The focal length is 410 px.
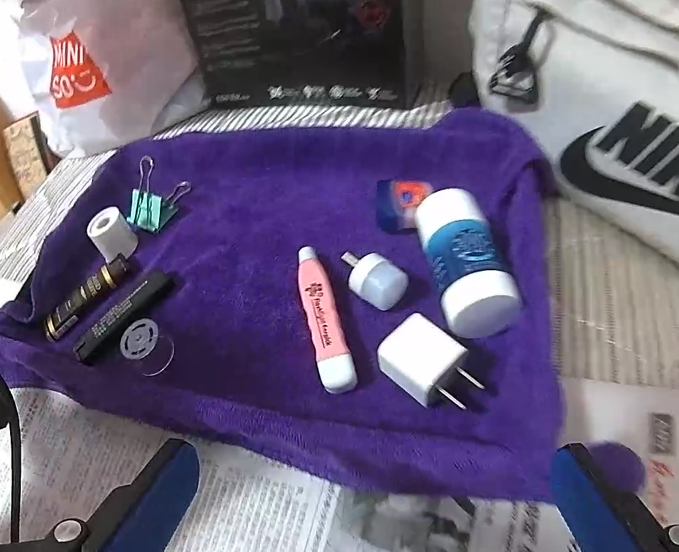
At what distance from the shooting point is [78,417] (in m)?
0.20

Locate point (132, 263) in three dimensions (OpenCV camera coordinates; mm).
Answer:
(-149, -13, 272)

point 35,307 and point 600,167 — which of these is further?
point 35,307

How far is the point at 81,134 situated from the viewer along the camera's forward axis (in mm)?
379

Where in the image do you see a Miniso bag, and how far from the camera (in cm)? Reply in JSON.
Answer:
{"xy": [99, 37], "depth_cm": 27.9}

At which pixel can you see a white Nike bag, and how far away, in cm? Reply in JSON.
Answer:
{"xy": [668, 70], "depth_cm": 15.4}

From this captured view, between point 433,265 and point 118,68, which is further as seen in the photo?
point 118,68

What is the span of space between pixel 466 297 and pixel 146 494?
145 mm

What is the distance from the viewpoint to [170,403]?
0.16 metres

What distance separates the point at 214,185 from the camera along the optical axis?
1.022 feet

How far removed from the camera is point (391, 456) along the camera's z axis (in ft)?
0.45

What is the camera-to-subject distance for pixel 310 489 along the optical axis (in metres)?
0.17

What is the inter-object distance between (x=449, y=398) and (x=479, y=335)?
41 millimetres

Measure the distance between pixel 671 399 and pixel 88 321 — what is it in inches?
13.81

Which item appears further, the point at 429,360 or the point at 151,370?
the point at 151,370

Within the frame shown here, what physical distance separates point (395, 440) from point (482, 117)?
219 millimetres

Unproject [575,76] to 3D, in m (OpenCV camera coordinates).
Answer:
(0.134, -0.122, 0.194)

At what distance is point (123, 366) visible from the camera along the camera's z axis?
0.22 meters

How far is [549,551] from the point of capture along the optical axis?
0.415 ft
